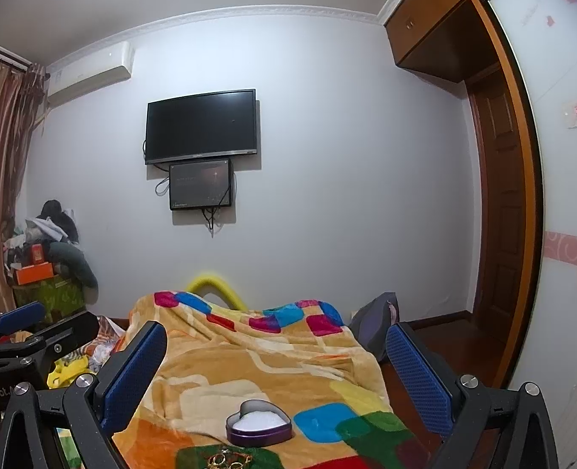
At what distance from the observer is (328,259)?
167.2 centimetres

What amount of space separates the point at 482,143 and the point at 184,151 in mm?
2170

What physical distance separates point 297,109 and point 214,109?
0.524 m

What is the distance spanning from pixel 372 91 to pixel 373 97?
0.049 meters

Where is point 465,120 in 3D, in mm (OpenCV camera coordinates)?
(1491, -977, 1687)

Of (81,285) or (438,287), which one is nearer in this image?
(81,285)

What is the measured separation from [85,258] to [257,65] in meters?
1.852

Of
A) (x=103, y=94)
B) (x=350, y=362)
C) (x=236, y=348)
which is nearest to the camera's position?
(x=236, y=348)

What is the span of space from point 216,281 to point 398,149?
151.2 centimetres

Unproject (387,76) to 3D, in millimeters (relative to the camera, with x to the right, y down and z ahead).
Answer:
(744, -1180, 1603)

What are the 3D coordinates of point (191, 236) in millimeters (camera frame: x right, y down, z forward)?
(-615, 6, 1587)

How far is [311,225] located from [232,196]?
20.41 inches

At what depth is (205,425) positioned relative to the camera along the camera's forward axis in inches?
13.28

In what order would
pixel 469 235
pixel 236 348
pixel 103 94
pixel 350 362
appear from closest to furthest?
pixel 236 348 < pixel 350 362 < pixel 103 94 < pixel 469 235

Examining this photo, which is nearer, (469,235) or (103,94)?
(103,94)

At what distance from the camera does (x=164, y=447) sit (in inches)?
9.69

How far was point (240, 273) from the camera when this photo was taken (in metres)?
1.633

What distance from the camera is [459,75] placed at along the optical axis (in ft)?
4.940

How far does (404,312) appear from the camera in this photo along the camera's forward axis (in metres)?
1.770

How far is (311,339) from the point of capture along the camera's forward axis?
32.02 inches

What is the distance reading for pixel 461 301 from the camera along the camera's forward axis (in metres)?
1.830

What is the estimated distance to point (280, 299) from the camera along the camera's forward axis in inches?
65.69

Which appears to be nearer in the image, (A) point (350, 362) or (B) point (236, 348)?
(B) point (236, 348)
